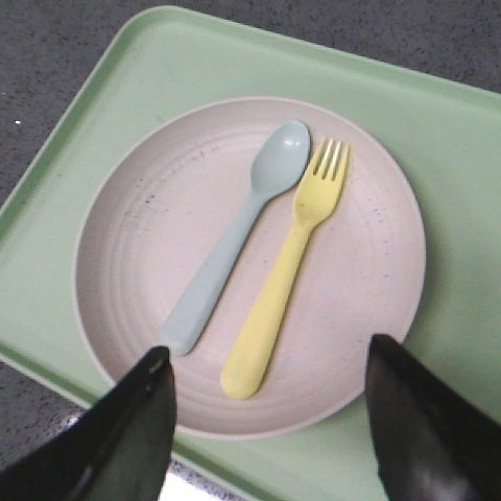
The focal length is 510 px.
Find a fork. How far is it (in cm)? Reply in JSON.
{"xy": [320, 187], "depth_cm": 31.8}
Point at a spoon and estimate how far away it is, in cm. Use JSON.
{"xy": [279, 166], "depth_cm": 32.2}
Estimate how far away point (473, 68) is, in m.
0.337
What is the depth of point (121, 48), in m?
0.381
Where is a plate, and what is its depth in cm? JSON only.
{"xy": [162, 209], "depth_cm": 33.2}
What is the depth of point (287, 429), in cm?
24.9
